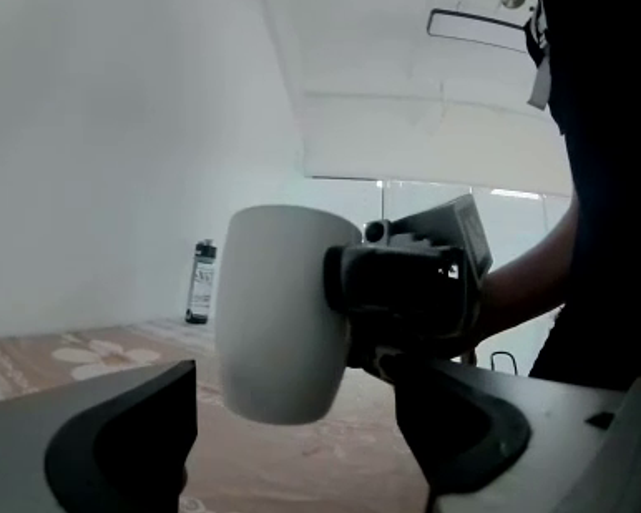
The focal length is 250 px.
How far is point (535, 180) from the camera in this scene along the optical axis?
285.4 cm

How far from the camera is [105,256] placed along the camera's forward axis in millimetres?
460

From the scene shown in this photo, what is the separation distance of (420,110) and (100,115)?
3.388 meters

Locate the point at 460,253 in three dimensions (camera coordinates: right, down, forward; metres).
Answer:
(0.091, -0.001, 0.153)

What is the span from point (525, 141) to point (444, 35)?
7.416ft

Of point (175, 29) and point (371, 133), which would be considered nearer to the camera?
point (175, 29)

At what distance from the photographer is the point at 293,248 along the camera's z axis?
4.74 inches

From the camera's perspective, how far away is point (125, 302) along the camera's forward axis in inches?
20.84

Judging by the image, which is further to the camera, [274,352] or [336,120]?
[336,120]

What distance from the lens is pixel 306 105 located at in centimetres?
283.4

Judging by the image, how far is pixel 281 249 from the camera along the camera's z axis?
12.0 cm

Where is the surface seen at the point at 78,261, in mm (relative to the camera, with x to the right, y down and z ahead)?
(-497, 22, 390)

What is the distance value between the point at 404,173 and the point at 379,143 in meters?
0.491

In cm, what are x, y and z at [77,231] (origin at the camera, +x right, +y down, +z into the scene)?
(-49.4, -4.0, 37.9)

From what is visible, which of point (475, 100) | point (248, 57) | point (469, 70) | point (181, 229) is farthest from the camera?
point (475, 100)

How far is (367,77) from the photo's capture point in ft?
8.063

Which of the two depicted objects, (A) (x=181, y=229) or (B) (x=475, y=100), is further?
(B) (x=475, y=100)

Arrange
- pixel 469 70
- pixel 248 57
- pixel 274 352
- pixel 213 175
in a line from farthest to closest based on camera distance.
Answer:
pixel 469 70 > pixel 248 57 > pixel 213 175 > pixel 274 352

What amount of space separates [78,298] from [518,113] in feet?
14.911

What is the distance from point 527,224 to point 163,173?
4.165 m

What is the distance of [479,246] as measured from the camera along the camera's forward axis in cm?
17.7

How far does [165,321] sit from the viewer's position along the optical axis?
65.5 cm

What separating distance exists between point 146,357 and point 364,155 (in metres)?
3.078
